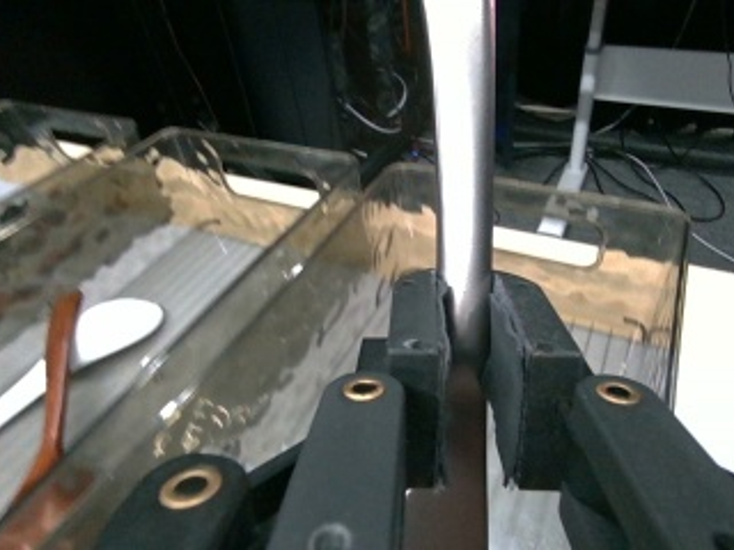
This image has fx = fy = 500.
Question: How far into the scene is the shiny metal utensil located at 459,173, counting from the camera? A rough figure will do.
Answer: 0.08 m

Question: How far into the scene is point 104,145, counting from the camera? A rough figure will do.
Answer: 0.35 m

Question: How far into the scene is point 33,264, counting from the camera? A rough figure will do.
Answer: 0.29 m

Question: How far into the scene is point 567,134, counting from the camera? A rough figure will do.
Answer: 1.76 m

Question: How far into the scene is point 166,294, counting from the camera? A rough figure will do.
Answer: 0.34 m

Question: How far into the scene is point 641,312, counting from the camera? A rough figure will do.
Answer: 0.25 m

